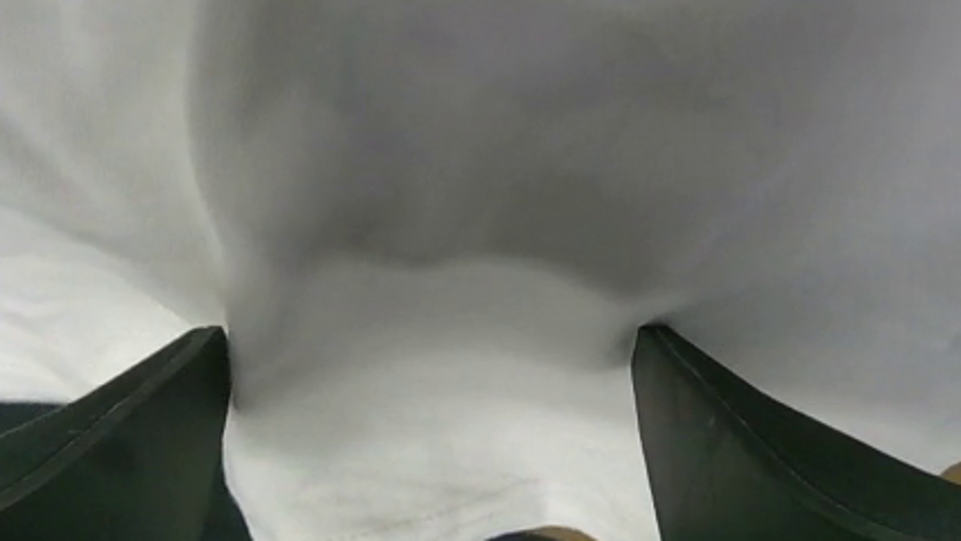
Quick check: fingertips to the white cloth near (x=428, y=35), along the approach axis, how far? ~0.9 cm
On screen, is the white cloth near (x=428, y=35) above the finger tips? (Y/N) Y
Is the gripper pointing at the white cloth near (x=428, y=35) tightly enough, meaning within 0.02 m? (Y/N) N
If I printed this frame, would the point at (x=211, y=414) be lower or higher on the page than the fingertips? lower
